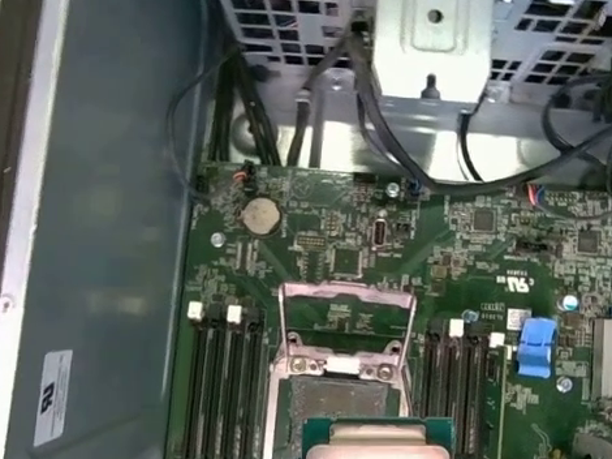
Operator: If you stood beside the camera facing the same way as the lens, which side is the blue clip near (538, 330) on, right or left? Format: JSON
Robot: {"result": "right"}
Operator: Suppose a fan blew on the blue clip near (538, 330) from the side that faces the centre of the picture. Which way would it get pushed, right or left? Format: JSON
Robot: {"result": "right"}
